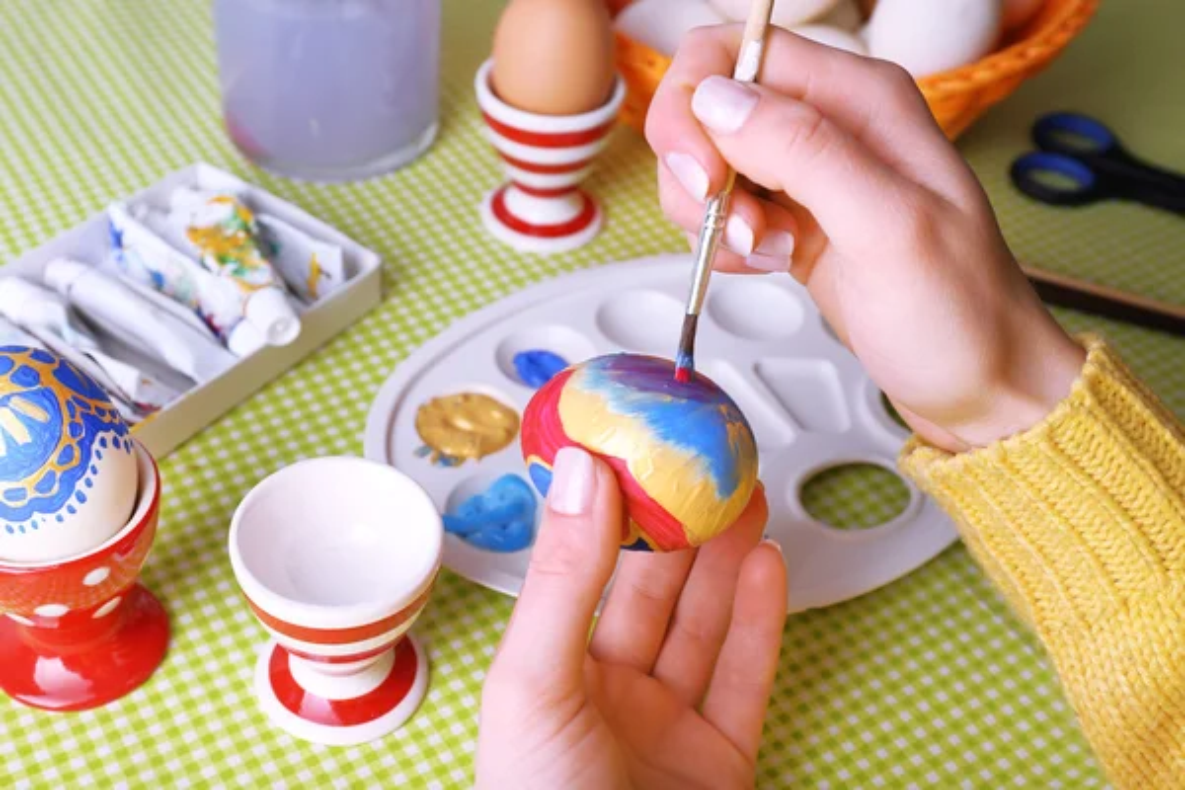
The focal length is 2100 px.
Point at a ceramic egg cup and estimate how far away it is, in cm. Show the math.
Location: (338, 595)
Endpoints: (332, 459), (342, 745)
Size in pixels = sqrt((342 - 332)**2 + (745 - 459)**2) = 286 px
Physical size ~ 7.1 cm
Distance = focal length * physical size / size in pixels = 2100 * 7.1 / 286 = 52.1 cm
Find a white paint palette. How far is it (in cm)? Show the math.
Location: (733, 354)
Endpoints: (413, 354), (950, 524)
Size in pixels = sqrt((950 - 413)**2 + (524 - 354)**2) = 563 px
Physical size ~ 16.4 cm
Distance = focal length * physical size / size in pixels = 2100 * 16.4 / 563 = 61.2 cm
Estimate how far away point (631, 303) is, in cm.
64.0
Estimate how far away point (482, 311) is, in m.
0.626
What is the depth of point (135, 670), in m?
0.525
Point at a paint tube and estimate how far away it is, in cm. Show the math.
Location: (137, 320)
Endpoints: (46, 267), (224, 372)
Size in pixels = sqrt((224 - 46)**2 + (372 - 267)**2) = 207 px
Physical size ~ 5.8 cm
Distance = focal length * physical size / size in pixels = 2100 * 5.8 / 207 = 58.8 cm
